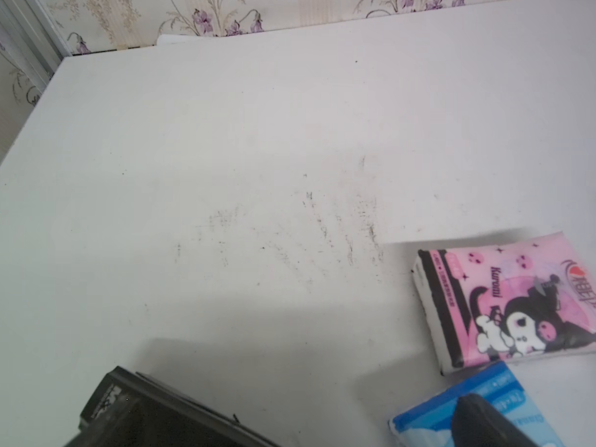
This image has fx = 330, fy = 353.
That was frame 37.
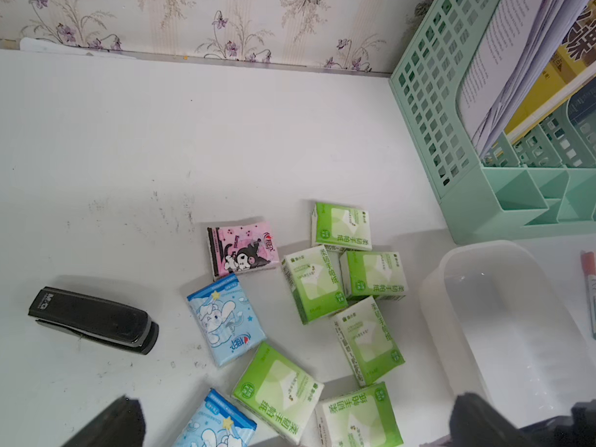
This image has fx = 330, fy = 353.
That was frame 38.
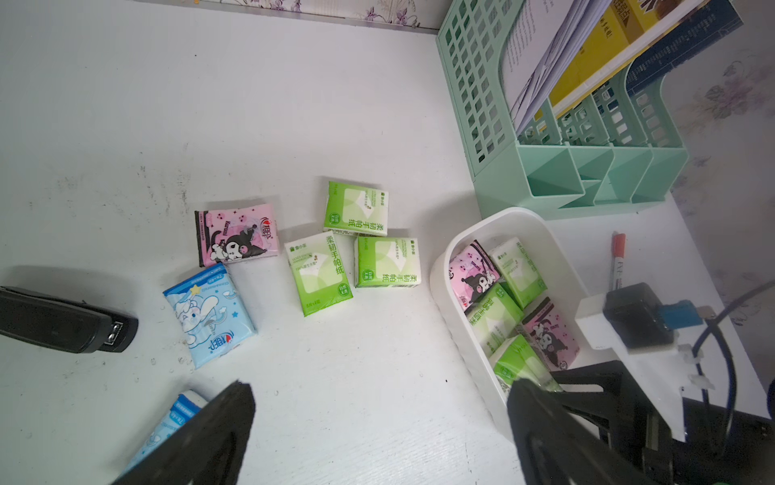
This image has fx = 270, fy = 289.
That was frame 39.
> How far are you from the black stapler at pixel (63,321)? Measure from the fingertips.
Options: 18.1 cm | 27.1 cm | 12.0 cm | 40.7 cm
27.1 cm
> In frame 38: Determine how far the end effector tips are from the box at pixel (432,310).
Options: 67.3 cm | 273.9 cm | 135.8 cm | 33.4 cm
33.4 cm
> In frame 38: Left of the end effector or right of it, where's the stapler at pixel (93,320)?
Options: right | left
left
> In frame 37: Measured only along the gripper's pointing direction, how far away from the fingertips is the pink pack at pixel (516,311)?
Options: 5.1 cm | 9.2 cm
5.1 cm
